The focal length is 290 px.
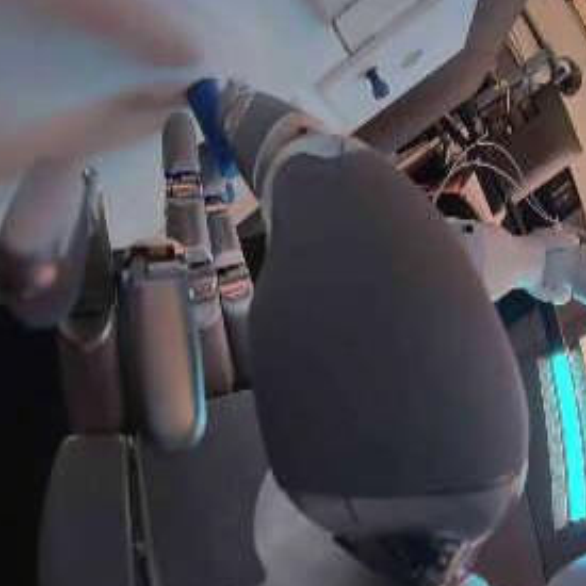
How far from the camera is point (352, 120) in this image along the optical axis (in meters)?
0.281

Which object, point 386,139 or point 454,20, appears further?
point 386,139

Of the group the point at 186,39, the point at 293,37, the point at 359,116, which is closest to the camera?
the point at 186,39

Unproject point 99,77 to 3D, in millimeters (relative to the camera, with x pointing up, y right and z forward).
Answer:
(66, -79, 85)

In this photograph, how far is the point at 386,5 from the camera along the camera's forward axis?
4.37 inches

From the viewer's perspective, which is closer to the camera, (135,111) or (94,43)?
(94,43)

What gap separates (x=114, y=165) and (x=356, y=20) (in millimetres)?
149

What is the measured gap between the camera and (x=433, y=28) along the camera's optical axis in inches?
7.05

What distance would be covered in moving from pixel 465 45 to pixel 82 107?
15.31 inches

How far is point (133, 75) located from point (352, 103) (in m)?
0.203

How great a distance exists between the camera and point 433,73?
28.4 cm

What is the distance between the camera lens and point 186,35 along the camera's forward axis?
93mm

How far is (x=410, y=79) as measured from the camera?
25.9cm

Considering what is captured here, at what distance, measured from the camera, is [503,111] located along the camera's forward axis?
106.9 cm

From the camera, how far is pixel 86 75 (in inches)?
3.15

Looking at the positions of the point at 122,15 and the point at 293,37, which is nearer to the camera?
the point at 122,15

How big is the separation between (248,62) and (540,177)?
5.278 ft

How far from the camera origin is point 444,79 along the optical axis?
33.3 cm

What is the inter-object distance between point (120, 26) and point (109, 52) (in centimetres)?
1.1

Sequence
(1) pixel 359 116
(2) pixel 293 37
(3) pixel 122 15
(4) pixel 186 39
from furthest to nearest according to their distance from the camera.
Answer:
(1) pixel 359 116 → (2) pixel 293 37 → (4) pixel 186 39 → (3) pixel 122 15

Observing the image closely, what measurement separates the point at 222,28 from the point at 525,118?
1587 mm

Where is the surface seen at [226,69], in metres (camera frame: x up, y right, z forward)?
(0.091, -0.034, 0.125)

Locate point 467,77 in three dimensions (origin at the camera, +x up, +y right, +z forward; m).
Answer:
(0.284, 0.313, 0.384)
